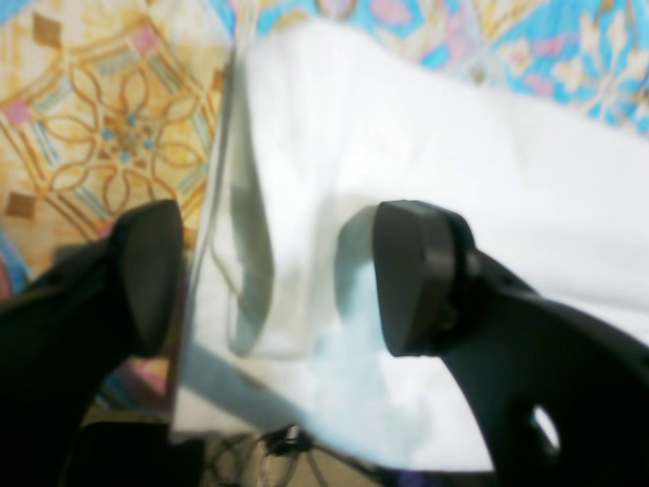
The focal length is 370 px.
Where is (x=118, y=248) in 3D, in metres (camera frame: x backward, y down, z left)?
(-0.074, 0.001, 0.044)

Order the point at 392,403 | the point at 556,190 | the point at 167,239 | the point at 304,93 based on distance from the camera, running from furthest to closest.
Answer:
the point at 556,190 → the point at 392,403 → the point at 304,93 → the point at 167,239

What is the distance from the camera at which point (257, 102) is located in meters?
0.111

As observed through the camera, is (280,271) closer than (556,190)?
Yes

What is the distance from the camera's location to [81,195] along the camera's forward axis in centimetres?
11.3

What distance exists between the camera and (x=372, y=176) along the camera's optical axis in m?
0.116

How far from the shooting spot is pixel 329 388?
0.422 ft

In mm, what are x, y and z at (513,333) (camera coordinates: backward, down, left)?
(-71, 17, -35)

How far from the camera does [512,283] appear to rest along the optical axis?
0.077 meters

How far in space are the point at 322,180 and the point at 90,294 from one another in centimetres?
7.4

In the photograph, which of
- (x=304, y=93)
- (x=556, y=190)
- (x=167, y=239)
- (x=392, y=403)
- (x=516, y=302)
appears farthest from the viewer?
(x=556, y=190)

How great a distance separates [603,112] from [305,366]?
0.166m

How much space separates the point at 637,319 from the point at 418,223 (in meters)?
0.149

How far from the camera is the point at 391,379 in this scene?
0.136 meters

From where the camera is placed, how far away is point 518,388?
0.071m

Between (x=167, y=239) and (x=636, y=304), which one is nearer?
(x=167, y=239)

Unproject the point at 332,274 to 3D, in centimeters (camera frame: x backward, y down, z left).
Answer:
(-12.5, 1.0, -0.2)

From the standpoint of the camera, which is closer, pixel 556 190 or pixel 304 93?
pixel 304 93

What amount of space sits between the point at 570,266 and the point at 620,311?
0.035 meters

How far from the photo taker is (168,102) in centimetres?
11.8

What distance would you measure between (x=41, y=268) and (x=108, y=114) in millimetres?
55

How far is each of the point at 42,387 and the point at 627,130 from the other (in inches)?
9.02

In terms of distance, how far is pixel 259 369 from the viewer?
12.3cm
